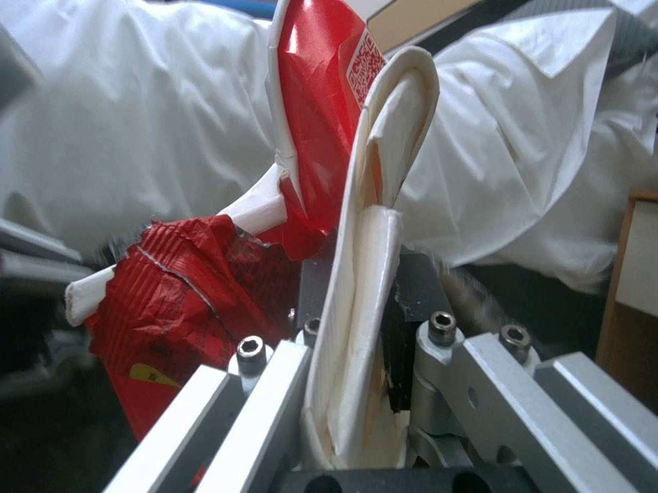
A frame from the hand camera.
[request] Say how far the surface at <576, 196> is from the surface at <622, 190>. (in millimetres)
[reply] 107 mm
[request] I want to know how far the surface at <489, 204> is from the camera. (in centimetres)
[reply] It's 47.4 cm away.
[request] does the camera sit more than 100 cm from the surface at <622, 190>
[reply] No.
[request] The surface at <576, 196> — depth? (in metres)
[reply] Around 0.621 m.
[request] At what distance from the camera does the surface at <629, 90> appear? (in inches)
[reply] About 26.0 in from the camera.
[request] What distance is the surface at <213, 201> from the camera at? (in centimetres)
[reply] Maybe 39.8 cm.
